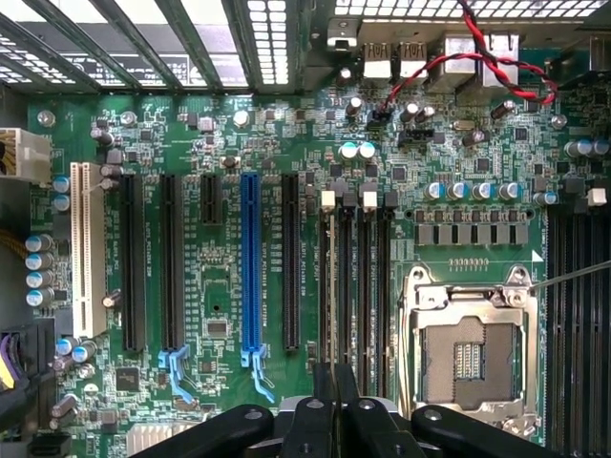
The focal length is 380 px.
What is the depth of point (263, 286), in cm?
20.0
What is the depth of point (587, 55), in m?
0.18
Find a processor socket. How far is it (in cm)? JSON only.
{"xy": [470, 339], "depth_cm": 20.1}
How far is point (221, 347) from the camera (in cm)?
19.9
